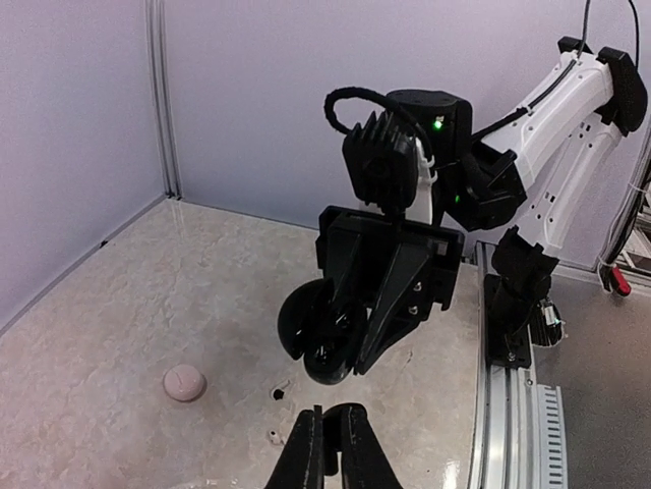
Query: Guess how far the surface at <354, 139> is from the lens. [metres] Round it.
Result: 0.17 metres
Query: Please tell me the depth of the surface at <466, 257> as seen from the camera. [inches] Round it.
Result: 26 inches
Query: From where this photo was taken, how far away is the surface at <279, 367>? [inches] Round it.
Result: 17 inches
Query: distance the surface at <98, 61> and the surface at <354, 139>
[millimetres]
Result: 659 millimetres
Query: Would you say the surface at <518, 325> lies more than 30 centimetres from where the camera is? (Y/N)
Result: Y
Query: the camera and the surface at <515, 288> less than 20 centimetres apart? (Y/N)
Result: N
